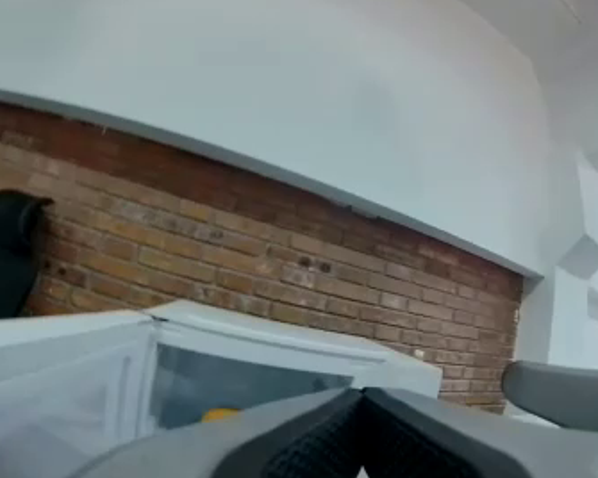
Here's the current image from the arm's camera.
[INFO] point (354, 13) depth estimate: 97 centimetres.
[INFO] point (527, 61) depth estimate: 131 centimetres.
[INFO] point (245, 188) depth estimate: 89 centimetres.
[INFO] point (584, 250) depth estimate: 85 centimetres.
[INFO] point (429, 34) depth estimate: 106 centimetres.
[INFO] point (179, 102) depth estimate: 76 centimetres.
